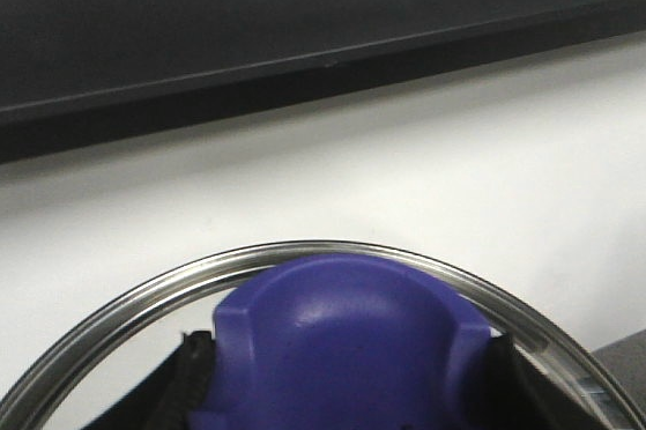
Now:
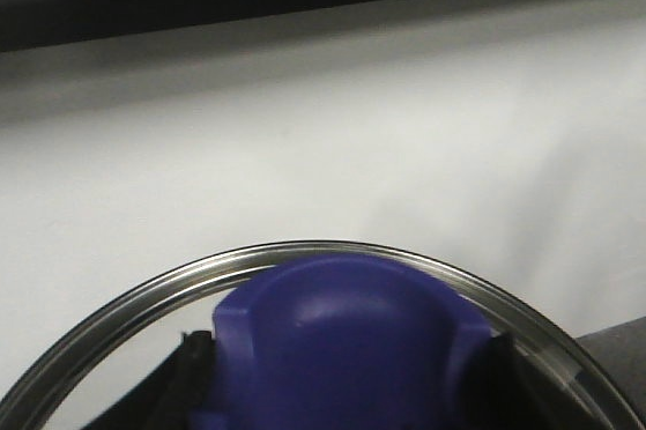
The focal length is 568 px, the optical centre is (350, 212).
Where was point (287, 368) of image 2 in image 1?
moved
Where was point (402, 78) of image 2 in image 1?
[316, 161]
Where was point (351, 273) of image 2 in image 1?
moved
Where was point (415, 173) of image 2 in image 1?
hidden
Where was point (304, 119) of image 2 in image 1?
[222, 207]
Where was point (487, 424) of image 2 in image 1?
on the gripper
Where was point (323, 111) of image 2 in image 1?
[240, 198]
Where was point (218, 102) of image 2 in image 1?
[134, 198]
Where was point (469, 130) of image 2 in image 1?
[385, 203]
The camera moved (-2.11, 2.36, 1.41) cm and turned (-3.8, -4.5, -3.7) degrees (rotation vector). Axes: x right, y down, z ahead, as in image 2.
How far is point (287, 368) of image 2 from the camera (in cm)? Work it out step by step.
Same point in image 1: it moved, so can't triangulate
Depth by eye ≈ 11.2 cm
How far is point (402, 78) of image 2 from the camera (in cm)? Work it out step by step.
Same point in image 1: (316, 161)
Lens distortion: small
Without the rotation = (316, 161) rotated by (3.8, 4.5, 3.7) degrees = (365, 122)
Parallax in y = 122 − 78 = 44 px
Pixels from centre = 122 − 212 = -90 px
Depth = (focal length × move down − pixels from centre × move ahead) ÷ parallax = (568 × 2.36 − (-90) × 1.41) ÷ 44 = (1340.48 − (-126.9)) ÷ 44 = 1467.38 ÷ 44 = 33.3 cm
